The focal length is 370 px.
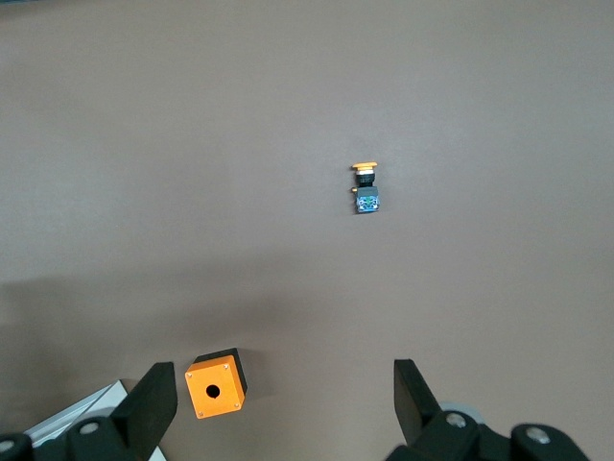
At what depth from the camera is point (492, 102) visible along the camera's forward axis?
58.9 centimetres

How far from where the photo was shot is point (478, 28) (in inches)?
22.79

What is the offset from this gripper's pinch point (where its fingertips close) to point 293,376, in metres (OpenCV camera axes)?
(-0.017, 0.189, 0.472)

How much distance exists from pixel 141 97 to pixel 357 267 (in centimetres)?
44.7

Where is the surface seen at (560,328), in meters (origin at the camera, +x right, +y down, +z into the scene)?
(0.426, 0.164, 0.622)

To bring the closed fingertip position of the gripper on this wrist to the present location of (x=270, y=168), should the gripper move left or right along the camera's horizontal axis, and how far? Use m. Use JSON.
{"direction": "left", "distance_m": 0.053}

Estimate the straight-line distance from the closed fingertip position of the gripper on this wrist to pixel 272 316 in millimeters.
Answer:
473

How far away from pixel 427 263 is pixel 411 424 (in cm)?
51.6

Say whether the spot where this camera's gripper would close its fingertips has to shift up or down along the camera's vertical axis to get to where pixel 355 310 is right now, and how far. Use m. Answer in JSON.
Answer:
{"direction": "down", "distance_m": 0.072}

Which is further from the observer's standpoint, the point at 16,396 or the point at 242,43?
the point at 16,396

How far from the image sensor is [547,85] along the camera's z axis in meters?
0.59

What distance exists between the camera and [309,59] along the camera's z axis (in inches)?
23.07

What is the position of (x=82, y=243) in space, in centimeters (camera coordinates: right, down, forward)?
(-38.0, 1.9, 61.9)

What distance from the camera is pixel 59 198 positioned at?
61.3cm

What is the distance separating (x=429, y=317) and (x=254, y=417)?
13.69 inches

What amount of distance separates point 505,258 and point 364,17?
45.1 cm

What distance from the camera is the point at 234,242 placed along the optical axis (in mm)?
615

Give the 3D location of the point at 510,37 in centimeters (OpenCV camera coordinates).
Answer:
(31.8, -30.6, 58.0)

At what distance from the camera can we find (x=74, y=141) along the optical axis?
23.77 inches

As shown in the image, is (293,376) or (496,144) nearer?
(496,144)

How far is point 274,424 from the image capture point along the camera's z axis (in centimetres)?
64.5

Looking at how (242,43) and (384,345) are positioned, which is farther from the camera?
(384,345)

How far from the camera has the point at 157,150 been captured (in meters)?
0.60

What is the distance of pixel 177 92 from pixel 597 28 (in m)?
0.67

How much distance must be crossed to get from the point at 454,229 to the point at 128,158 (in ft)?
1.80
